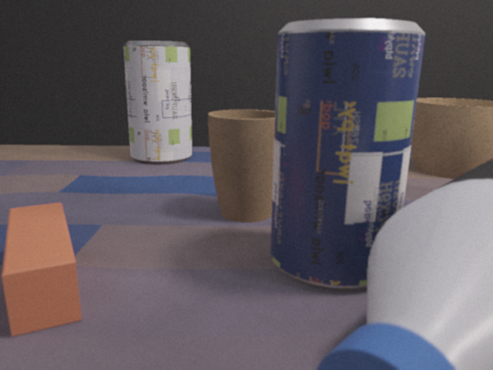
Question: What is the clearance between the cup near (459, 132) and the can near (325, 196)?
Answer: approx. 18.8 centimetres

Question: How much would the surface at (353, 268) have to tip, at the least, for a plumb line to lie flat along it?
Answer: approx. 0°

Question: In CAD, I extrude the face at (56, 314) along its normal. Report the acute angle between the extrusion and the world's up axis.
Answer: approx. 90°

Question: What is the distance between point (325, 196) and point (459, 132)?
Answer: approx. 25.4 centimetres

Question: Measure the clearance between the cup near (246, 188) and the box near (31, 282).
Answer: approx. 9.6 centimetres

